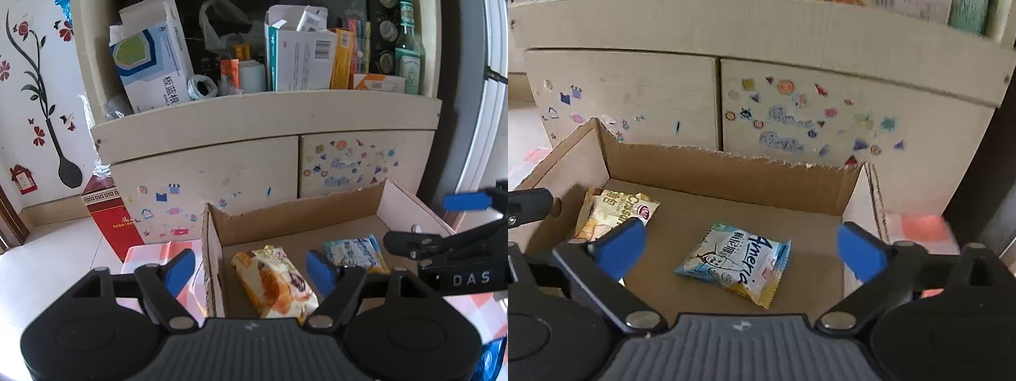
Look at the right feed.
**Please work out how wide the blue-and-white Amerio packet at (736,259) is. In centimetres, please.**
7.4cm

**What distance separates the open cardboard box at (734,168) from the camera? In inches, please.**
12.7in

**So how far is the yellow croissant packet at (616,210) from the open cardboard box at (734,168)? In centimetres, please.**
12.0cm

